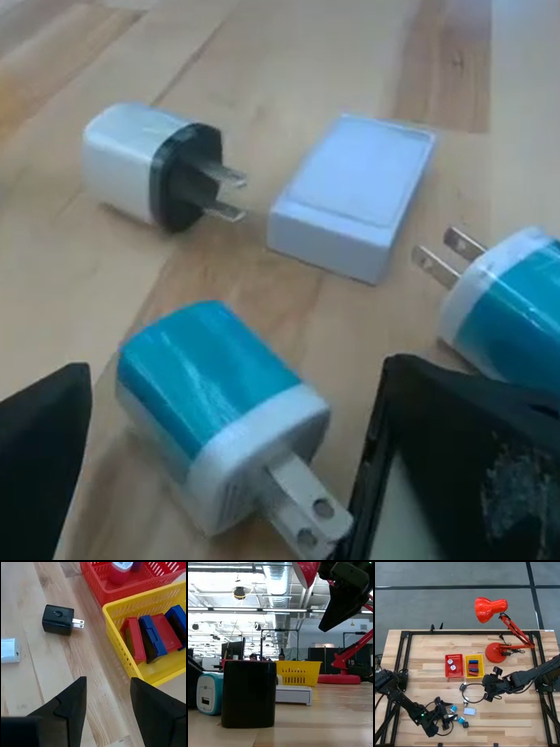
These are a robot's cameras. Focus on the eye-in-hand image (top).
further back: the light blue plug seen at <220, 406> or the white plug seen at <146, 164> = The white plug
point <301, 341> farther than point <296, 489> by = 50 millimetres
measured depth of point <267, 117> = 229 millimetres
